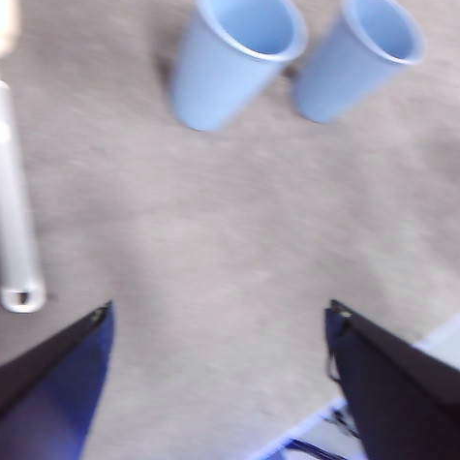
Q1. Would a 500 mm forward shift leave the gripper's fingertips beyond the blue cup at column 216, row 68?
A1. yes

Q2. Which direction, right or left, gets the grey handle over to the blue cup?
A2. right

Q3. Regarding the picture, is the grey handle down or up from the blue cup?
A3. down

